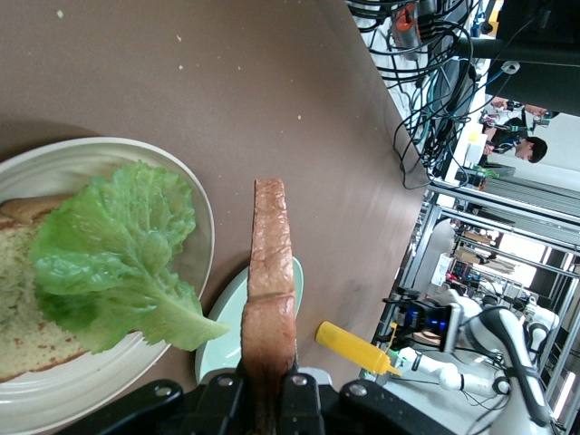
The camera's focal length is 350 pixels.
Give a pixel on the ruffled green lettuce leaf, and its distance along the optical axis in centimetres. (x=118, y=254), 21.4 cm
